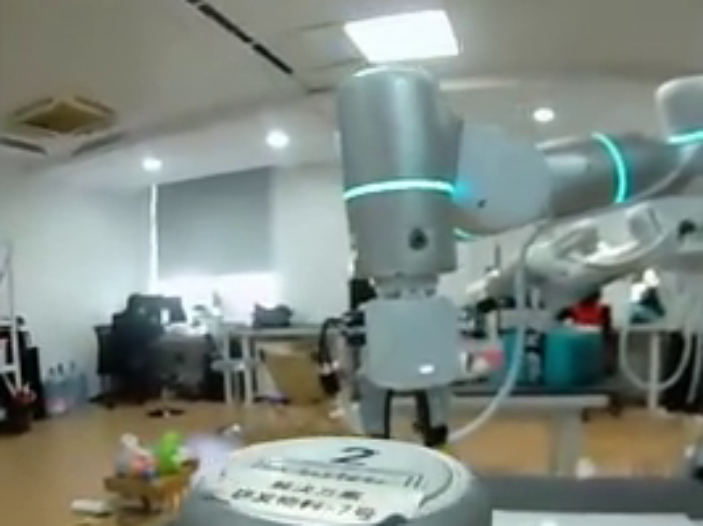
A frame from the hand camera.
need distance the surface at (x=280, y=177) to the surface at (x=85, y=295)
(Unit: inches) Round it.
92
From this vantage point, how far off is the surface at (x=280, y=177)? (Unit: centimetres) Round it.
556
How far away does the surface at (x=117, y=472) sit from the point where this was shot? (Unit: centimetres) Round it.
248
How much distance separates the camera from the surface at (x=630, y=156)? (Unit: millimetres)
618
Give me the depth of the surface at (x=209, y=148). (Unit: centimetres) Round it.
511
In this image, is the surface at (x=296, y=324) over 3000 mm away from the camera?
yes
